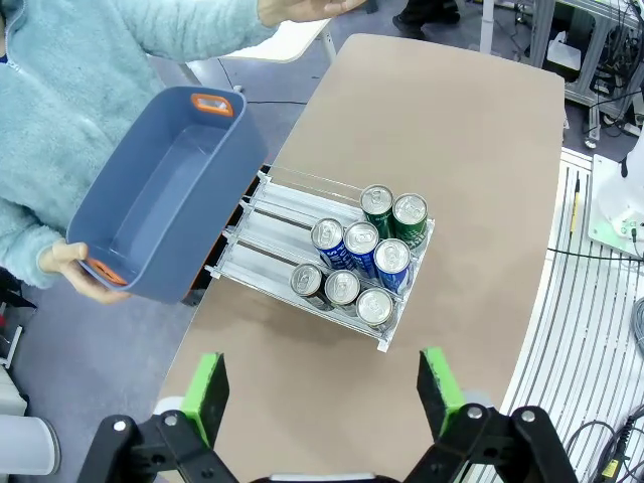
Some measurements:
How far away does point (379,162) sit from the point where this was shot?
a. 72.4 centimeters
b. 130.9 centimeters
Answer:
a
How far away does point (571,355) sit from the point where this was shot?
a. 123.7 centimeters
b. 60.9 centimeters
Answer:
b
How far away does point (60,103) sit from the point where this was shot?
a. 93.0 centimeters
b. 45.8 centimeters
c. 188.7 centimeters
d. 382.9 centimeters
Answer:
b
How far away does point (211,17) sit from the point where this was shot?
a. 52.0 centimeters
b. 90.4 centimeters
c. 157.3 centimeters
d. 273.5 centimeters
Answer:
a
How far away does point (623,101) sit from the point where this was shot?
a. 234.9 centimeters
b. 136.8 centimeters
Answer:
b
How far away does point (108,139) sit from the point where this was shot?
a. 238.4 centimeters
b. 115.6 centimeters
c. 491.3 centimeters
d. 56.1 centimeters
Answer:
d
